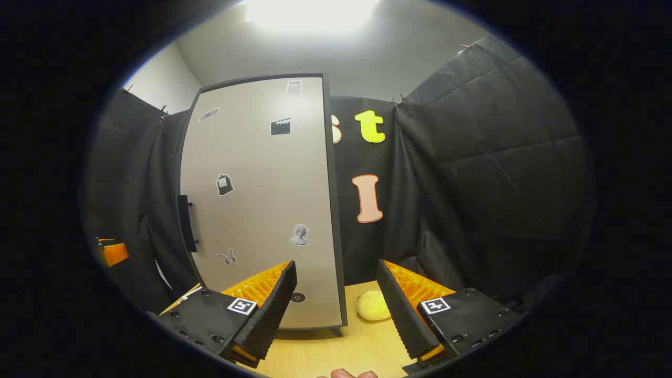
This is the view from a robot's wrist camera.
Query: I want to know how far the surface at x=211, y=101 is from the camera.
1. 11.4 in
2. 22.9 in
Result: 1. 11.4 in
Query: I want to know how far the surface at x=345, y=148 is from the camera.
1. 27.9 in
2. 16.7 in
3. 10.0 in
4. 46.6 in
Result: 4. 46.6 in
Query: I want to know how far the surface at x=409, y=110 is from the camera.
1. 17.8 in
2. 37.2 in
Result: 2. 37.2 in
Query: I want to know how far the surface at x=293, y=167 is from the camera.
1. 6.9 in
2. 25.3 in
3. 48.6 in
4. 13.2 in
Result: 4. 13.2 in
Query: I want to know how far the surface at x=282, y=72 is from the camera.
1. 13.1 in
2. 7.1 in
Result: 1. 13.1 in
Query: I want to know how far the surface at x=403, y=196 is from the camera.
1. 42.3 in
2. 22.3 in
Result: 1. 42.3 in
